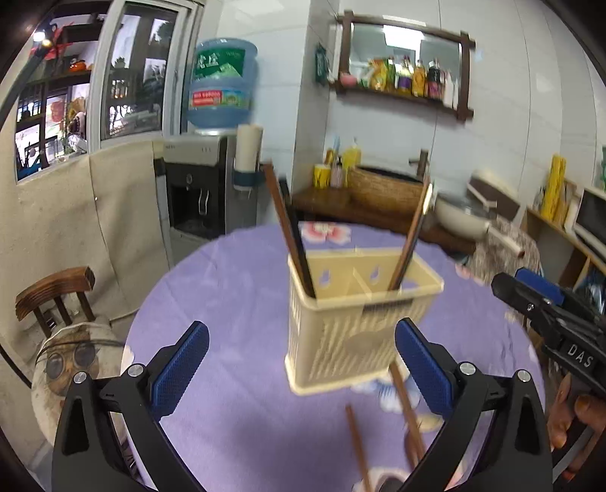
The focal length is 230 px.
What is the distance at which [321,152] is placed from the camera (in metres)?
1.20

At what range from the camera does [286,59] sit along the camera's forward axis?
707mm

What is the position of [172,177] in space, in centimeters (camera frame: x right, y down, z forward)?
(-53.7, -32.0, 81.4)

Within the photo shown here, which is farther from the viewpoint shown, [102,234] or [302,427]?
[102,234]

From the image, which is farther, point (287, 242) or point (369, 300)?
point (287, 242)

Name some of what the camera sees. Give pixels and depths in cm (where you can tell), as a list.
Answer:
- purple flowered tablecloth (227, 303): 36.1 cm
- cream utensil basket (356, 314): 17.8 cm
- wooden chair (53, 291)
- water dispenser (201, 197)

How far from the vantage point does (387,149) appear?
1096mm

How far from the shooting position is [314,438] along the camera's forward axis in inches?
7.54

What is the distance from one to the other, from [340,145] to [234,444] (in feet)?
4.31

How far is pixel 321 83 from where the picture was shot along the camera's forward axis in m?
0.84

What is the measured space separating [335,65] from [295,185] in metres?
0.76

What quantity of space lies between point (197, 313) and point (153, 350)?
0.10 meters

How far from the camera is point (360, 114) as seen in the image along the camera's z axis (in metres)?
1.06

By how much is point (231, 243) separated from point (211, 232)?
446 mm

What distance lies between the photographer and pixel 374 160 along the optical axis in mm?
1148

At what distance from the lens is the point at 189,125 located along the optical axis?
2.801ft

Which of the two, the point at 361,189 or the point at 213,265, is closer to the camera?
the point at 213,265

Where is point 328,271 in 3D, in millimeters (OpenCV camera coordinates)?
(27, 17, 234)
